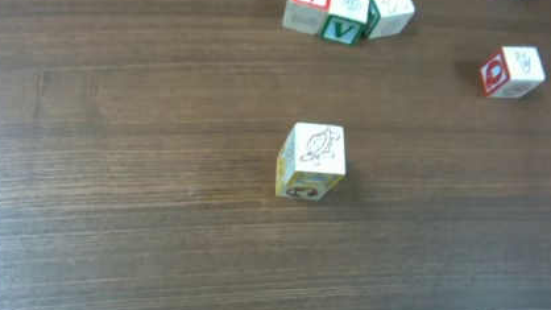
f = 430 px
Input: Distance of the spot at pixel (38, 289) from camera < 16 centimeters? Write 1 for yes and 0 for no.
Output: 0
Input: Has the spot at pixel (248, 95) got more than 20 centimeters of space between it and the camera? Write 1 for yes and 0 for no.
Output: 1
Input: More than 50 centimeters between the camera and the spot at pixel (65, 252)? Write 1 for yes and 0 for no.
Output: 0
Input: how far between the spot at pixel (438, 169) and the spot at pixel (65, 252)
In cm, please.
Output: 27.0
